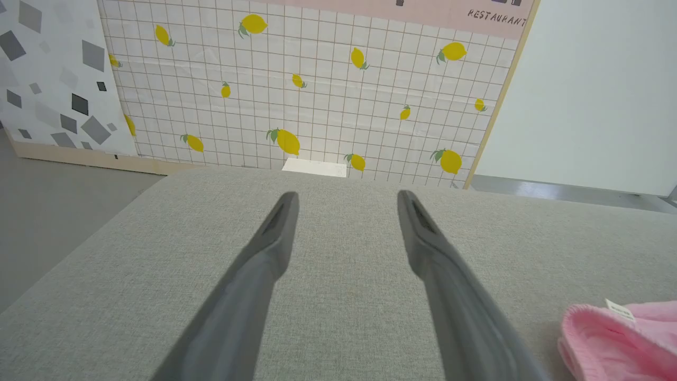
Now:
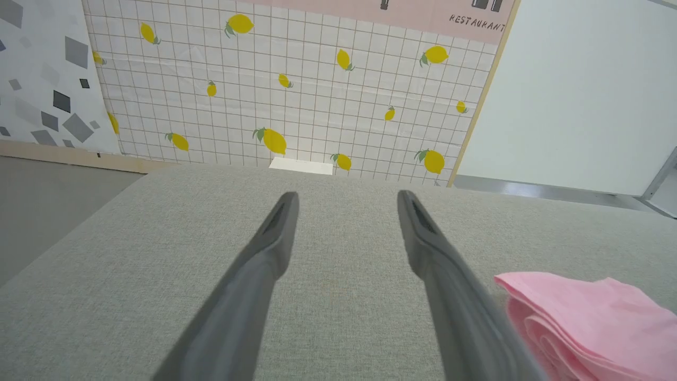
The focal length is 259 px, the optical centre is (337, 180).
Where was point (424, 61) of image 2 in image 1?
[441, 58]
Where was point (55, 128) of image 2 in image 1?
[74, 130]
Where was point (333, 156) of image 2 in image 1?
[347, 157]
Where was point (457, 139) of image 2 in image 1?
[475, 138]
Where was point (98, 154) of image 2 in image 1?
[116, 156]
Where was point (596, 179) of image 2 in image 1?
[621, 178]
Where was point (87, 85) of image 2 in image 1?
[104, 88]
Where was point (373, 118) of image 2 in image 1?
[388, 118]
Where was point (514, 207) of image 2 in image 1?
[542, 211]
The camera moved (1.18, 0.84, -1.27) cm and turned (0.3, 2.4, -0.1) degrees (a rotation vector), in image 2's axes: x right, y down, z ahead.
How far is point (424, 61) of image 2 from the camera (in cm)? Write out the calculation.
Same point in image 1: (441, 58)
Lens distortion: small
Corrected for the turn = (441, 58) rotated by (-0.3, -2.4, 0.1) degrees = (429, 62)
Parallax in x = 429 - 424 = 5 px, too small to triangulate
Estimated depth: about 80.2 cm
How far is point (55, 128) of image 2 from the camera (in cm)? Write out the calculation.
Same point in image 1: (74, 130)
Lens distortion: too large to triangulate
Estimated depth: about 90.4 cm
